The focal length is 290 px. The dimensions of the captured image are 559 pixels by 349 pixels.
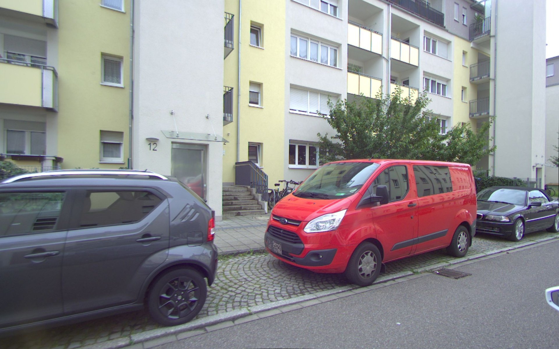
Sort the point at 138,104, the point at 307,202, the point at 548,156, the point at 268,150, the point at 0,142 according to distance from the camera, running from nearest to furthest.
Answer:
1. the point at 307,202
2. the point at 138,104
3. the point at 0,142
4. the point at 268,150
5. the point at 548,156

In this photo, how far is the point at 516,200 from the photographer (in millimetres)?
7952

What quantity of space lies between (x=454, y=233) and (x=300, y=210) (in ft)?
12.1

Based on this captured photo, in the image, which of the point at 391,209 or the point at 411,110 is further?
the point at 411,110

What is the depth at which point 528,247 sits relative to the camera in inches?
260

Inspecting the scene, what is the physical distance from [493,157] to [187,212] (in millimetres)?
24816

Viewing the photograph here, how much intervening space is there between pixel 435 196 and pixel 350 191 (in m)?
2.05

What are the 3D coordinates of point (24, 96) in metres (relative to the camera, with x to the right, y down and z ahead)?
(-7.89, -2.38, 8.81)

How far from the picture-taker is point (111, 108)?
1067 cm

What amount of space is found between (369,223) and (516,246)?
487cm

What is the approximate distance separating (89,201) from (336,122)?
11459 mm

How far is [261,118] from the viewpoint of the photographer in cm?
1383

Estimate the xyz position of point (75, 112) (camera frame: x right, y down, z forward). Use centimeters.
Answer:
(-727, -218, 1010)

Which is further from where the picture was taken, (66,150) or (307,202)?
(66,150)

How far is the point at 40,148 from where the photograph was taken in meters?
9.69

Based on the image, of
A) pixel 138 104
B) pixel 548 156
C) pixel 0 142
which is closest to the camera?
pixel 138 104

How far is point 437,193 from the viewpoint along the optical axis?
5486 millimetres

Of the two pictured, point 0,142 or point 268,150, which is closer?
point 0,142

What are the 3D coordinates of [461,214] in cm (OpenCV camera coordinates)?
(376, 76, 598)

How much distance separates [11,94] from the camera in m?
8.66

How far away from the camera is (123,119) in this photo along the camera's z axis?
35.6 feet

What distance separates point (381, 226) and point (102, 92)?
1076cm

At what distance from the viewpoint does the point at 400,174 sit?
506cm
